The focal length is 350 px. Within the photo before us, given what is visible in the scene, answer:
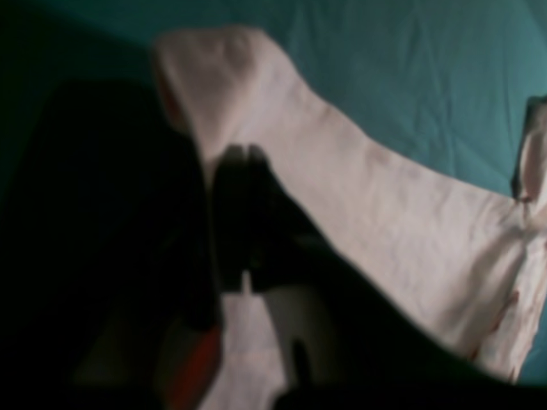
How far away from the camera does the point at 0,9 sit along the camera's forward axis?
0.087m

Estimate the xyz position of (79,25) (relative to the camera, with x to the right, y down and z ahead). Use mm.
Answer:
(-61, -57, 101)

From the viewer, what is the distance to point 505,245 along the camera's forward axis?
16.90 inches

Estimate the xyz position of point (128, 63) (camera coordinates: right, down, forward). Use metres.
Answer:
(-0.050, -0.049, 0.113)

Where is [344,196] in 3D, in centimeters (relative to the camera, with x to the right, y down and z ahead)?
(4.0, -0.5, 21.0)

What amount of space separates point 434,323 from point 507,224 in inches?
6.79

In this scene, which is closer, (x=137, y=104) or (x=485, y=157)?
(x=137, y=104)

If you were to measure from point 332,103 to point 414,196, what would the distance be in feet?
0.382

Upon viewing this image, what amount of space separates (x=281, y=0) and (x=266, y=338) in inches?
6.32

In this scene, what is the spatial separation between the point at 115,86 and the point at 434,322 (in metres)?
0.325

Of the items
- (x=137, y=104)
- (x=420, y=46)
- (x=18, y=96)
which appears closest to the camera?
(x=18, y=96)

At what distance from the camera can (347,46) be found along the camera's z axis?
0.629ft

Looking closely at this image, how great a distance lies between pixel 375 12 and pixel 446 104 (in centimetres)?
11.2

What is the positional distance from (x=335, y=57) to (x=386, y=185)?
3.70 inches

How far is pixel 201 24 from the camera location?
0.424 feet

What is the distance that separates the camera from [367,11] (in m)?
0.199

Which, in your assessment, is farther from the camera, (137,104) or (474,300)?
(474,300)

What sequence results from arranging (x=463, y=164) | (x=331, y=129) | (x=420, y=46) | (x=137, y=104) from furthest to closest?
(x=463, y=164)
(x=420, y=46)
(x=331, y=129)
(x=137, y=104)

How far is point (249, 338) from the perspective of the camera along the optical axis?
169 millimetres

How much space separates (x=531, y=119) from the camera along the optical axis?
0.429 meters

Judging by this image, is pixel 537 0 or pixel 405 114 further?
pixel 537 0

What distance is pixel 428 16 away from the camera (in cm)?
24.6

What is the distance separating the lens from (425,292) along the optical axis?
0.309 metres
